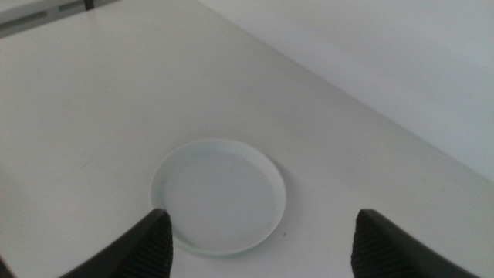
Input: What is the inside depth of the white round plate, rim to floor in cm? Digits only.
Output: 1.4
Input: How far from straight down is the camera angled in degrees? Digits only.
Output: 42
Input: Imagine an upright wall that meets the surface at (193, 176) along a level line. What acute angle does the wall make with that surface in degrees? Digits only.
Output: 89
